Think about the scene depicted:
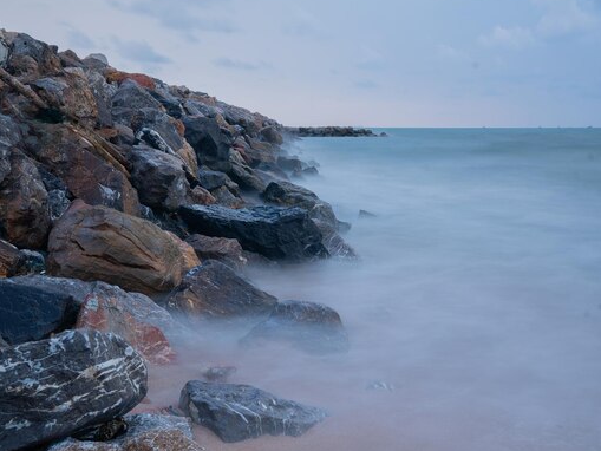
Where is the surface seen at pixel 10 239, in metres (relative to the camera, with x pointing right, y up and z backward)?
(-2.36, -0.11, -5.37)

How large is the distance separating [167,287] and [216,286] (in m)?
0.42

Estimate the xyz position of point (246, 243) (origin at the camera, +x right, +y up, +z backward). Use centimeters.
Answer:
(-65, -22, -780)

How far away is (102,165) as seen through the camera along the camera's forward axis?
22.5ft

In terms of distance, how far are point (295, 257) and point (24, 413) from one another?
5.31 meters

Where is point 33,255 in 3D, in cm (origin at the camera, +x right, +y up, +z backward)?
(-216, -24, -535)

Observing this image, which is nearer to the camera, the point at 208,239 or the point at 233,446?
the point at 233,446

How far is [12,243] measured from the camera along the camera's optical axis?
5.40 m

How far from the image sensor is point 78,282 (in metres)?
4.74

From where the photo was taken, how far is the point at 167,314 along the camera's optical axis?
5.08 m

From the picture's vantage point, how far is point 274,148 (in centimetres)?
2533

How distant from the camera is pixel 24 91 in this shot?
289 inches

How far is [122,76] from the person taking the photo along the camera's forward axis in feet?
50.7

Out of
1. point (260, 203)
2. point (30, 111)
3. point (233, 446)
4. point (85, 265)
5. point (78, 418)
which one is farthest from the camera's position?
point (260, 203)

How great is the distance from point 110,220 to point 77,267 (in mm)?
468

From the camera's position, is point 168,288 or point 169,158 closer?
point 168,288

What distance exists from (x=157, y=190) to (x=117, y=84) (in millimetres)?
7480

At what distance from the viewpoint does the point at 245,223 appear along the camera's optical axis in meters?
7.71

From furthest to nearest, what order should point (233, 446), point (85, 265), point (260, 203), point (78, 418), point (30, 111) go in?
point (260, 203) > point (30, 111) > point (85, 265) > point (233, 446) > point (78, 418)

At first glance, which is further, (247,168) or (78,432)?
(247,168)

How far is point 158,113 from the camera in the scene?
10.4 meters

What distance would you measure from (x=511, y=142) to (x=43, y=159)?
161ft

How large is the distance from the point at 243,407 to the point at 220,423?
175 millimetres
